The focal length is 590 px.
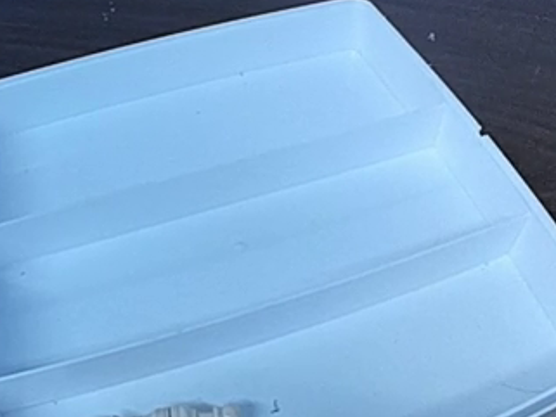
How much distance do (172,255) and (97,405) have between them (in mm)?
84

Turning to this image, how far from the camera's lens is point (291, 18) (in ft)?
1.167

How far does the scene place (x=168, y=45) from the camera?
0.336m

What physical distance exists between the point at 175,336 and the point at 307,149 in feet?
0.400

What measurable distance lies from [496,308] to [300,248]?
10.1cm

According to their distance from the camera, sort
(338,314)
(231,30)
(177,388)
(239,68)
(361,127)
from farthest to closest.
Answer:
(239,68) > (231,30) > (361,127) > (338,314) > (177,388)

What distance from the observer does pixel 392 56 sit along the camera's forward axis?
348mm

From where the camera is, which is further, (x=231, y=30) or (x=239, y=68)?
(x=239, y=68)

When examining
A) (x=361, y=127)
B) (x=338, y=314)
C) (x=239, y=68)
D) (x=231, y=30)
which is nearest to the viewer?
(x=338, y=314)

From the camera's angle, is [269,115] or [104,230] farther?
[269,115]

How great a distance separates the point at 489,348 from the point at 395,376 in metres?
0.048

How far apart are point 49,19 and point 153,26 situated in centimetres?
9.0

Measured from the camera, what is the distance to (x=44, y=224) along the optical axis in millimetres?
268

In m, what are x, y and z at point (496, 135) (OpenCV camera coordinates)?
(0.138, -0.045, 0.351)

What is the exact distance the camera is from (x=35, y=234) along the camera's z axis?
0.269 metres

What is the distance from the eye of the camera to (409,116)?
12.45 inches

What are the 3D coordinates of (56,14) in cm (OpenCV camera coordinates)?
(-17.4, -15.7, 42.9)

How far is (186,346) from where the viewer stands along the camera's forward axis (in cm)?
24.3

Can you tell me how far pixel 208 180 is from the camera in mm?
295

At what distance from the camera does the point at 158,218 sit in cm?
29.5

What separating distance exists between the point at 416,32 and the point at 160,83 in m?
0.197

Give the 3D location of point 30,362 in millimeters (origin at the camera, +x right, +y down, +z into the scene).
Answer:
(-111, 71, 244)

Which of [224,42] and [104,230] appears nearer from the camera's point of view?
[104,230]
